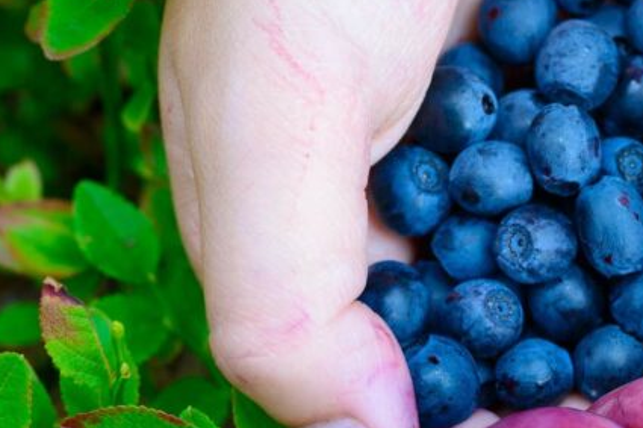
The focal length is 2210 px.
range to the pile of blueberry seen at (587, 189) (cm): 29.9
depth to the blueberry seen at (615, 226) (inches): 11.5
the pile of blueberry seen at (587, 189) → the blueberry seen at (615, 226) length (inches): 0.3
